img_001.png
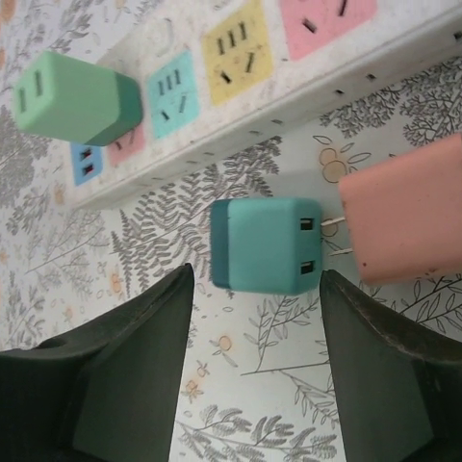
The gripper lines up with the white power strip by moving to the right.
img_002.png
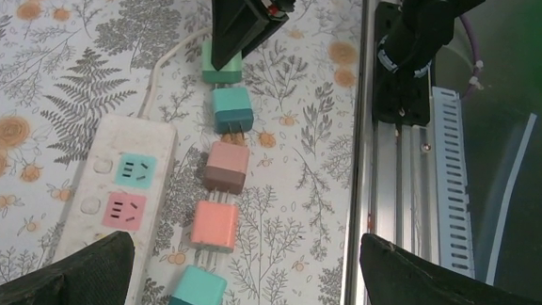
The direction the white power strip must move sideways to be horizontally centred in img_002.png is right.
